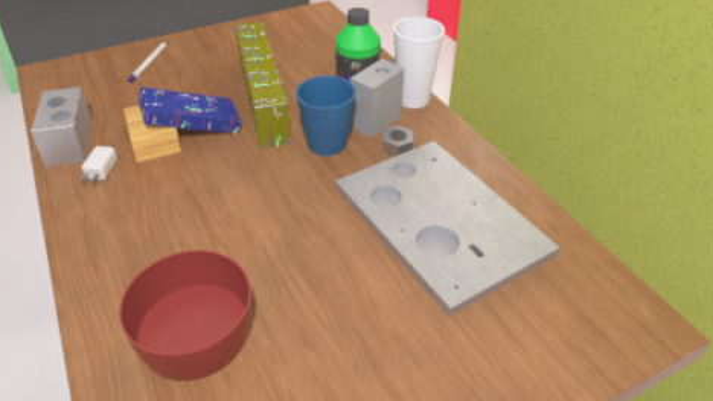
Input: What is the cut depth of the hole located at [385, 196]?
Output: 1.1 cm
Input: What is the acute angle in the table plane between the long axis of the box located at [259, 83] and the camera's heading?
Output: 15°
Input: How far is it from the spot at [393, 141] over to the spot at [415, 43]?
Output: 13.1 cm
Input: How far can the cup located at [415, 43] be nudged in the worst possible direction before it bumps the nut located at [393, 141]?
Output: 7.1 cm
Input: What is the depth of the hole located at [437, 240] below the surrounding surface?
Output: 1.3 cm
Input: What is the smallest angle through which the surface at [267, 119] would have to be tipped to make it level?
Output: 90°
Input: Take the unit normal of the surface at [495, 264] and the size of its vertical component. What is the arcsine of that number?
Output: 90°
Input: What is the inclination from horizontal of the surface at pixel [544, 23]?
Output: 90°
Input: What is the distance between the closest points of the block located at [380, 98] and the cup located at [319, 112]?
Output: 1.1 cm
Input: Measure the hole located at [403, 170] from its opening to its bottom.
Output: 0.9 cm
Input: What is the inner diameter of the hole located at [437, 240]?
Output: 4.6 cm
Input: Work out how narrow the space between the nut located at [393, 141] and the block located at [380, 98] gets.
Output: 1.6 cm
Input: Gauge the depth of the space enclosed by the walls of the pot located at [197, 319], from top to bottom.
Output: 4.3 cm
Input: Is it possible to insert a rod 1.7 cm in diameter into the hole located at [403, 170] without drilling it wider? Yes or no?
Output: Yes
